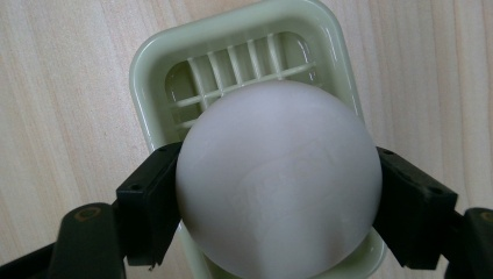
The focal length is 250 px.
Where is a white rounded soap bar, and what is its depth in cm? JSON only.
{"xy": [279, 172], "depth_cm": 6.5}
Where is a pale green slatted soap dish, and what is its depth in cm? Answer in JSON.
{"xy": [252, 40], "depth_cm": 10.2}
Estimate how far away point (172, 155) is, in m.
0.080
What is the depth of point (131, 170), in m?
0.134
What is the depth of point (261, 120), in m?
0.065
